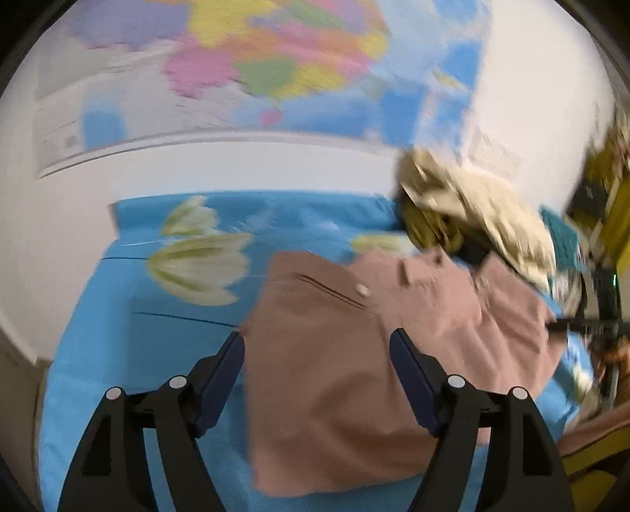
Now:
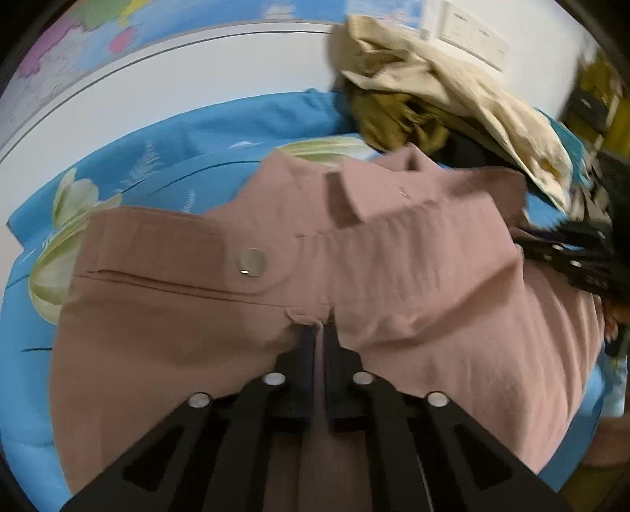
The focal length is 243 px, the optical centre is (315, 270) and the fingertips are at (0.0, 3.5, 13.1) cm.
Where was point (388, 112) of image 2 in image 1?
[429, 224]
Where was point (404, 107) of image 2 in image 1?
[439, 222]
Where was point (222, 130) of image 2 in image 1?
[322, 212]
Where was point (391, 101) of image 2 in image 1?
[432, 217]
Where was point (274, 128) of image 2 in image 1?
[353, 219]
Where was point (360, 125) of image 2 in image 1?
[408, 227]
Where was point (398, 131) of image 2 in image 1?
[432, 237]
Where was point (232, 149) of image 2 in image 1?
[328, 228]
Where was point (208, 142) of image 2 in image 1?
[311, 217]
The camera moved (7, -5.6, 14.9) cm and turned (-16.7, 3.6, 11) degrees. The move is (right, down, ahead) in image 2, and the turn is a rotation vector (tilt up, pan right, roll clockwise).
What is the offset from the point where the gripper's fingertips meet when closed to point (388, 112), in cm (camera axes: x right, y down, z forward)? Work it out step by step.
In image 1: (429, 224)
Lens distortion: too large to triangulate
Estimated depth ≈ 22.9 cm
Right of the camera ≈ 8.6 cm
Down from the camera ≈ -18.4 cm
From the fingertips = (right, down, depth) − fingertips = (8.6, -18.4, 22.9) − (0.0, 3.5, 13.1) = (8.6, -21.9, 9.8) cm
Between the fingers? no
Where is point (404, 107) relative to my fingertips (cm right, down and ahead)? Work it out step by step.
In image 1: (439, 222)
Lens distortion: too large to triangulate
Estimated depth ≈ 22.2 cm
Right of the camera ≈ 10.4 cm
Down from the camera ≈ -19.0 cm
From the fingertips = (right, down, depth) − fingertips = (10.4, -19.0, 22.2) − (0.0, 3.5, 13.1) = (10.4, -22.5, 9.1) cm
Between the fingers? no
